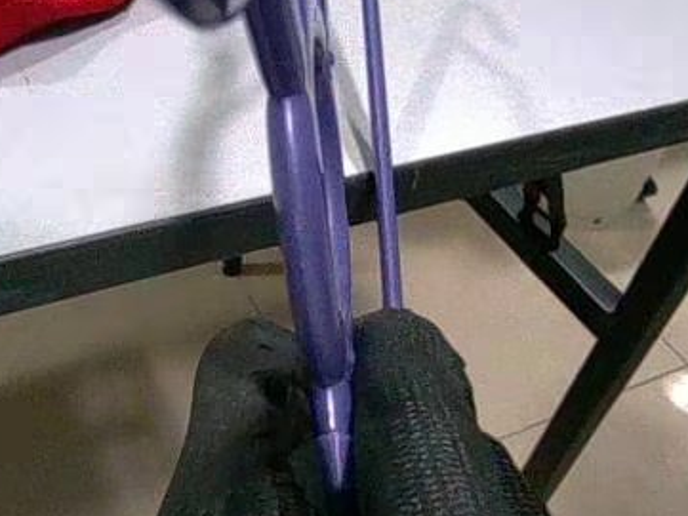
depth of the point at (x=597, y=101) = 9 in.
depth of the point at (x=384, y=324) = 3 in.
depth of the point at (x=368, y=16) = 9 in.
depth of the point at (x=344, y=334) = 3 in.
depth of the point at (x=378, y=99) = 8 in.
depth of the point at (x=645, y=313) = 20 in.
